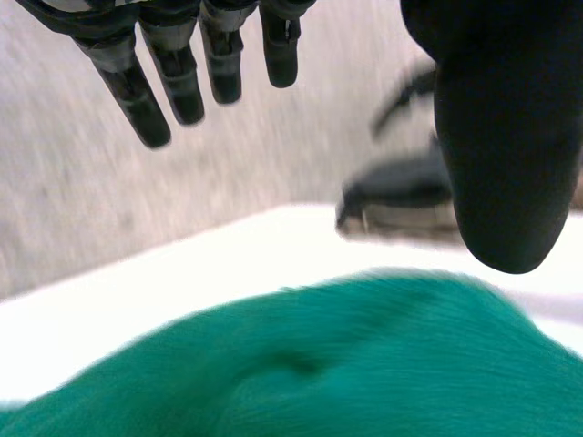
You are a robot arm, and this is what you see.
Measured from the camera, point (135, 190) is 65.7 cm away.
Seen from the camera, of point (313, 96) and point (363, 20) the further one is point (363, 20).
The distance between the lens and point (257, 35) is 84.1 cm.
The z-distance from the camera to point (364, 92) is 119.4 cm.
The distance between the lens and point (68, 224) is 57.9 cm.
The camera is separated from point (83, 342) by 36.1 cm.
